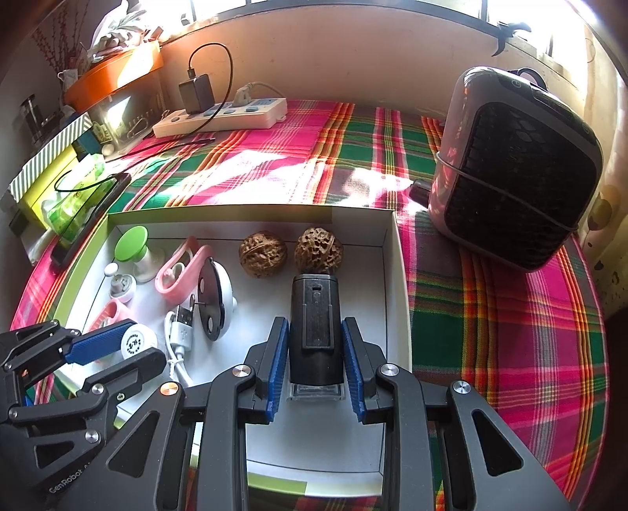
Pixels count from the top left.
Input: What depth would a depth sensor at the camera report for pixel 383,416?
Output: Approximately 0.066 m.
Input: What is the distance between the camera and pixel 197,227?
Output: Approximately 0.165 m.
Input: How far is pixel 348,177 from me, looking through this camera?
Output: Approximately 0.212 m.
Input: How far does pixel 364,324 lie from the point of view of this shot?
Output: Approximately 0.133 m.
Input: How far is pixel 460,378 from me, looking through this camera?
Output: Approximately 0.110 m.
